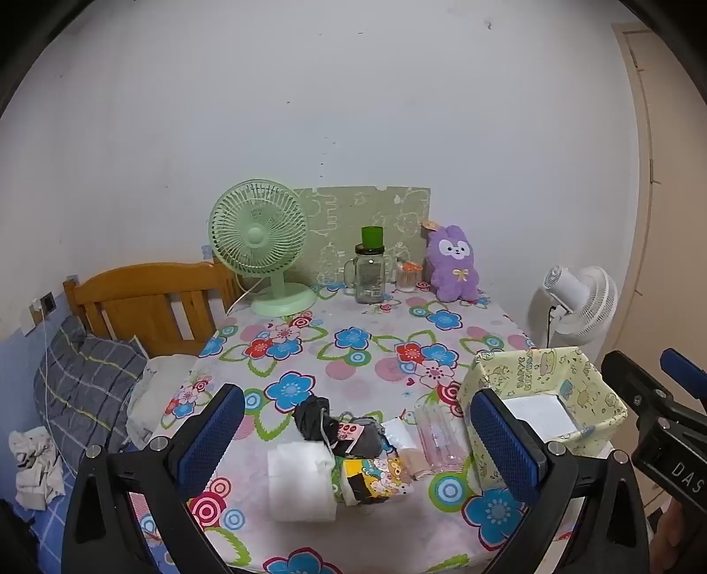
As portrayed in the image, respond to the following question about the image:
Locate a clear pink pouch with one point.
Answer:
(435, 434)

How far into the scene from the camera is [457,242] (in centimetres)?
69.1

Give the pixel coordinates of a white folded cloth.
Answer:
[300,481]

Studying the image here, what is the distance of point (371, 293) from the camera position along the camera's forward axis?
66.7 cm

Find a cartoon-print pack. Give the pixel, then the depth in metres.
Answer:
(376, 476), 0.247 metres

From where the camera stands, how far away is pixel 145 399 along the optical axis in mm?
460

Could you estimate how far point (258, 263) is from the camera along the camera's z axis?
1.768ft

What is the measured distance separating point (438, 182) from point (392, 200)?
0.472 feet

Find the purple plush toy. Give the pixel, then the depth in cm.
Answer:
(452,264), 66.7 cm

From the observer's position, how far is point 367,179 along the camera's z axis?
2.211 ft

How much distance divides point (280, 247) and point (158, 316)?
24.31 inches

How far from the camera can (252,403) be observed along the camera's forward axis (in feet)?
1.27

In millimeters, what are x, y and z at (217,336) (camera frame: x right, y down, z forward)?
(-314, 62, 557)

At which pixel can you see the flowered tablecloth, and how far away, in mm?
[353, 340], 539 mm

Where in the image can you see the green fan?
[259, 233]

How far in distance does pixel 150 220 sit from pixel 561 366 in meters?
1.10

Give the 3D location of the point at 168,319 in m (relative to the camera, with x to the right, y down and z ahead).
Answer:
(-0.658, 0.036, 0.787)

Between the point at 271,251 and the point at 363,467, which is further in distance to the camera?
the point at 271,251

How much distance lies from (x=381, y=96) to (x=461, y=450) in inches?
31.46

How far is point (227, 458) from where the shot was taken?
291mm

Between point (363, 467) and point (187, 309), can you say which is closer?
point (363, 467)

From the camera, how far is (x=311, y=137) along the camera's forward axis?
2.006ft
